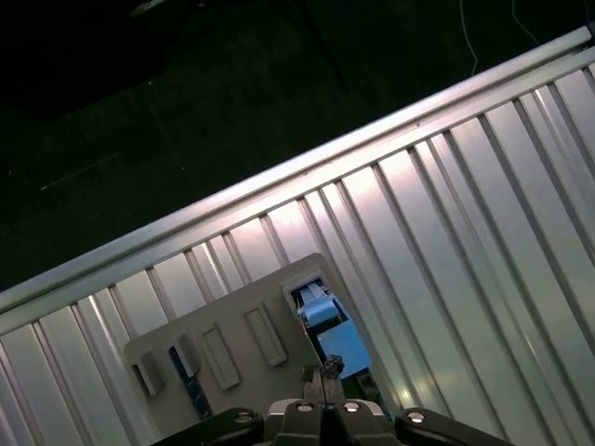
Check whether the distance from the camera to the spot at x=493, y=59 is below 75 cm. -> no
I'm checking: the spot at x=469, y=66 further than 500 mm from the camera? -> yes
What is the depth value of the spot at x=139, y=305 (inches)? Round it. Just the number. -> 14
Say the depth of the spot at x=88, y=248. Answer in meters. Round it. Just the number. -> 1.15
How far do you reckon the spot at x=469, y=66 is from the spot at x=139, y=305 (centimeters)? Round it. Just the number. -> 129
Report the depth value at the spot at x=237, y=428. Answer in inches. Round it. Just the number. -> 4
